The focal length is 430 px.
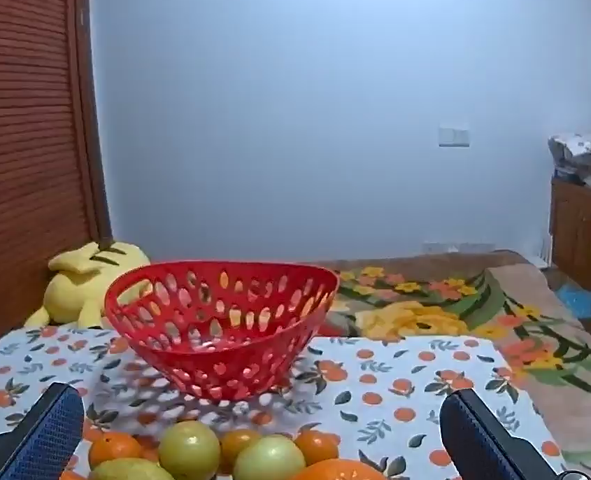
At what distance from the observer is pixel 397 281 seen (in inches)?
56.25

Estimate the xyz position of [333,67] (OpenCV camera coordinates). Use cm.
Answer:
(20.3, -88.4, 208.6)

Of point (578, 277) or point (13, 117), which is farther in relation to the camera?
point (578, 277)

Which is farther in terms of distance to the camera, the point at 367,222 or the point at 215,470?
the point at 367,222

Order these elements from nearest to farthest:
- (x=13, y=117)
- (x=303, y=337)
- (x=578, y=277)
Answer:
(x=303, y=337), (x=13, y=117), (x=578, y=277)

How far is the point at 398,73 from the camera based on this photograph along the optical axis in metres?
2.057

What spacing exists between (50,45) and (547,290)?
70.38 inches

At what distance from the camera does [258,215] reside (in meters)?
2.348

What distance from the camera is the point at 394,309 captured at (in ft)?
4.052

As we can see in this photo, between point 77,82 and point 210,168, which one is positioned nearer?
point 77,82

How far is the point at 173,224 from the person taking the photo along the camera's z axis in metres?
2.419

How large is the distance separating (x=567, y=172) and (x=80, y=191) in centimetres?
223.0

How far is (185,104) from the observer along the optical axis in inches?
87.20

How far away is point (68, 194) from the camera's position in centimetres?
124.6

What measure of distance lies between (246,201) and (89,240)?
1.080 metres

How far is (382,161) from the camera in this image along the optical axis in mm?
2195

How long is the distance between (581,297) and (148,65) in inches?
97.64

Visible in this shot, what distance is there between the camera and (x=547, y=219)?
2.153 m

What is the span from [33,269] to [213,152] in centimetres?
137.1

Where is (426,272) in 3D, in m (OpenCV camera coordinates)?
(0.467, 0.111, 1.477)

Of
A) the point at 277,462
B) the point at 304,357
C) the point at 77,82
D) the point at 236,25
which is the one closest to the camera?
the point at 277,462

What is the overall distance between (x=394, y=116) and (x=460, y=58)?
0.491 metres

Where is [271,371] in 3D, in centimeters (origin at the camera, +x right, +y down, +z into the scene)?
(-2.1, 12.3, 38.9)
